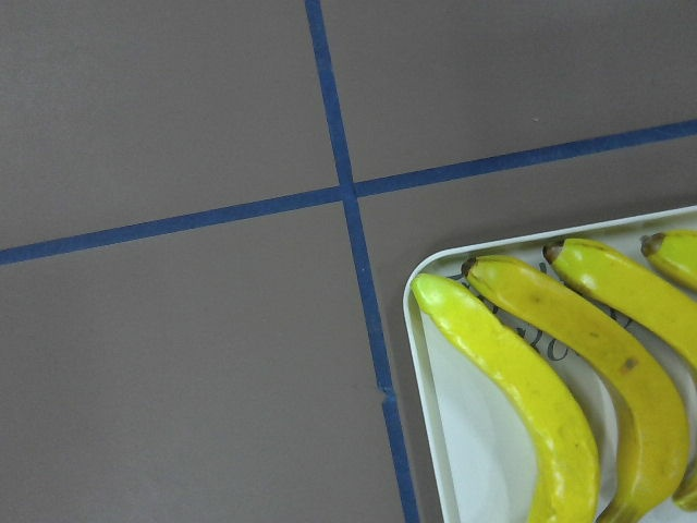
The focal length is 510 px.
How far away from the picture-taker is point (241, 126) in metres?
0.333

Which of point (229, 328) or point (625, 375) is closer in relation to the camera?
point (625, 375)

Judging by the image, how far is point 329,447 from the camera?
337 mm

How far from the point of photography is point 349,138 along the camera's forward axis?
1.088 feet

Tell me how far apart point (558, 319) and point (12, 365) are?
1.163 feet

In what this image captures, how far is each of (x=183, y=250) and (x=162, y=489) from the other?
162 mm

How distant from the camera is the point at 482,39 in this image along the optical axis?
32.7cm

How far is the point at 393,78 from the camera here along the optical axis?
33.0 centimetres

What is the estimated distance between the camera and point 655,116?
0.326 meters

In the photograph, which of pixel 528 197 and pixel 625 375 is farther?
pixel 528 197

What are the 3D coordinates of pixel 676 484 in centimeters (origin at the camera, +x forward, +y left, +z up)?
(30.2, -19.7, -13.2)

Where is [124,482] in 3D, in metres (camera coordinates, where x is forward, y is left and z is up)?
(0.341, 0.151, -0.147)

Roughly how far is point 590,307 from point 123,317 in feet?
0.967

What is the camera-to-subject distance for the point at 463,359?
0.333m

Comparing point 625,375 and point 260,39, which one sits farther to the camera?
point 260,39

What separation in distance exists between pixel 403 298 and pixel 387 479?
0.398 ft

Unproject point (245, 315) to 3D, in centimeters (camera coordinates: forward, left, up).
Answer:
(33.6, 6.9, -3.4)

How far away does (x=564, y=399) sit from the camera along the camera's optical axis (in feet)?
0.993

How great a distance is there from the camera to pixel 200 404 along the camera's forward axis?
338 mm

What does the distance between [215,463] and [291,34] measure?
0.946ft

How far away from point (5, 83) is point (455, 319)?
0.333 metres
